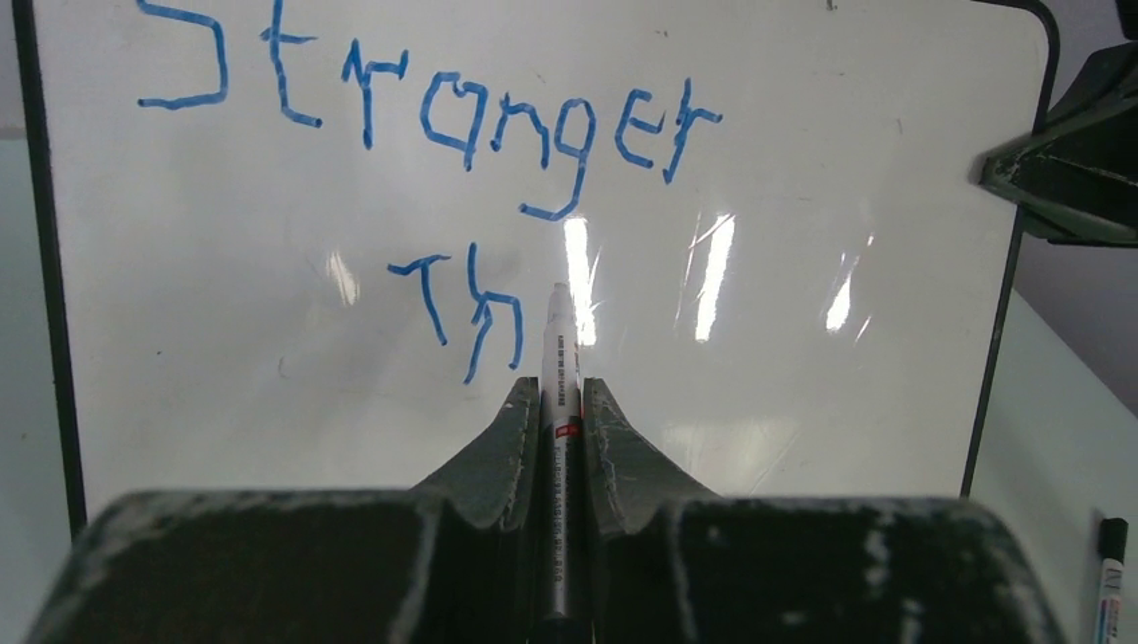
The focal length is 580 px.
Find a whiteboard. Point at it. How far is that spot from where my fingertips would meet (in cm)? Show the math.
Where the fingertips would meet: pixel (567, 397), depth ≈ 14.9 cm
Whiteboard: pixel (717, 171), depth ≈ 25.4 cm
Forward = object depth - fingertip depth = 25.4 - 14.9 = 10.5 cm
Right of the fingertips ≈ 6.5 cm
Down from the fingertips ≈ -8.6 cm
Straight-line distance = sqrt(forward^2 + right^2 + down^2) = sqrt(10.5^2 + 6.5^2 + (-8.6)^2) = 15.0 cm
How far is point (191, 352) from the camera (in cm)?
22.4
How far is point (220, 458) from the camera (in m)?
0.234
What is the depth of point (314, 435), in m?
0.240
